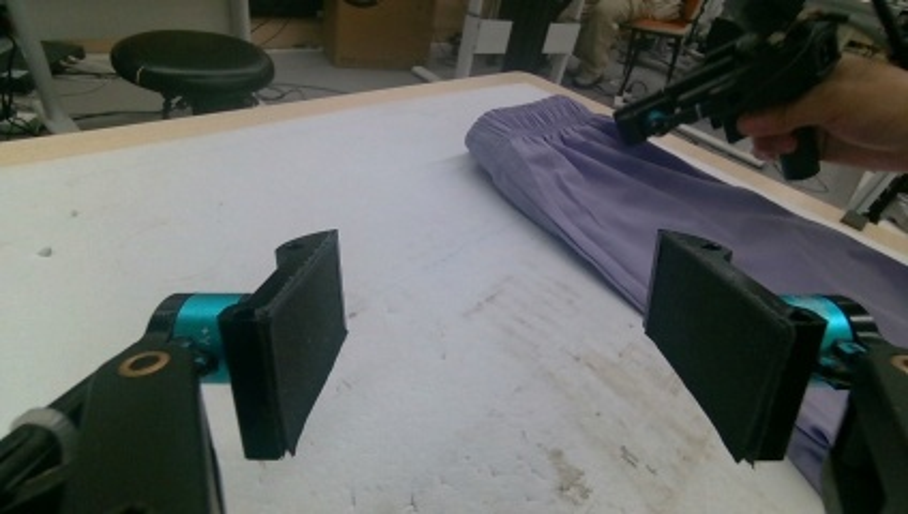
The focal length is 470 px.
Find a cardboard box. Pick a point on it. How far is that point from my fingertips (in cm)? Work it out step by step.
Where the fingertips would meet: pixel (493, 287), depth ≈ 11.4 cm
Cardboard box: pixel (380, 33), depth ≈ 239.7 cm
Forward = object depth − fingertip depth = 239.7 − 11.4 = 228.3 cm
Right of the fingertips ≈ -39.5 cm
Down from the fingertips ≈ -116.3 cm
Distance = √(forward² + right² + down²) = √(228.3² + (-39.5)² + (-116.3)²) = 259.2 cm
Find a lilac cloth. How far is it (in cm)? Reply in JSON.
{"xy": [602, 191], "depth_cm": 34.7}
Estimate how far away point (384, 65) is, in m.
2.51
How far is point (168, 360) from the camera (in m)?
0.07
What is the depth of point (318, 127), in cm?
38.3
